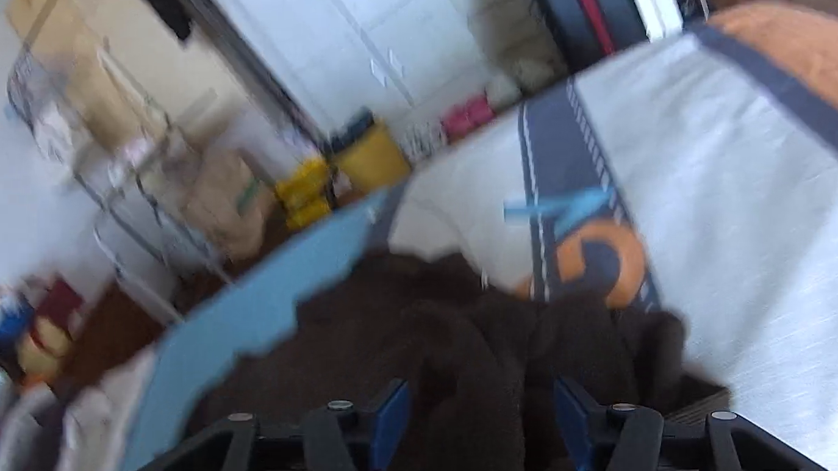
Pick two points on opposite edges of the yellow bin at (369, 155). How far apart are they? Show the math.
True size ~ 20.4 cm
Opposite edges: (339, 169), (392, 138)
Apparent size = sqrt((392 - 339)**2 + (169 - 138)**2) = 61 px
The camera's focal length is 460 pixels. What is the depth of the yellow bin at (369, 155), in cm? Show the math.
Depth = focal length * true size / apparent size = 460 * 20.4 / 61 = 153.8 cm
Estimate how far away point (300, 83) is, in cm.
153.1
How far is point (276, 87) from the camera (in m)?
1.52
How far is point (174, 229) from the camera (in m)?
1.47
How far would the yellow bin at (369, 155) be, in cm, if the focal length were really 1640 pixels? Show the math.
Depth = focal length * true size / apparent size = 1640 * 20.4 / 61 = 548.5 cm
